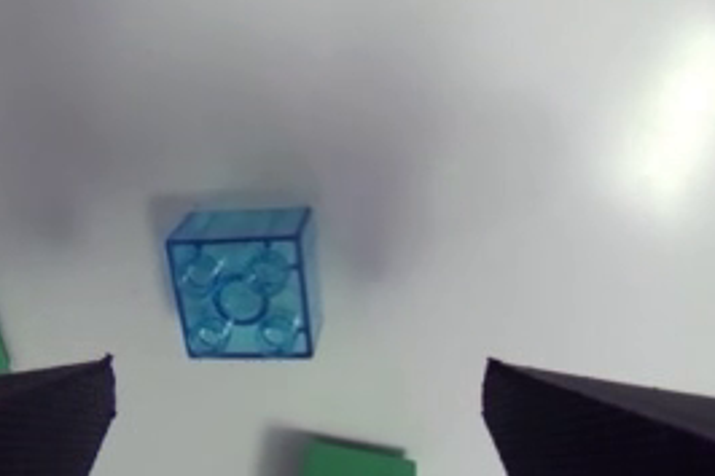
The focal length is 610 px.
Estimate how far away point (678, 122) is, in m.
0.128
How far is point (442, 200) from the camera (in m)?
0.143
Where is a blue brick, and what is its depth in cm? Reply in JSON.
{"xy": [251, 283], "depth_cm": 13.7}
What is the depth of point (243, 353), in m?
0.144
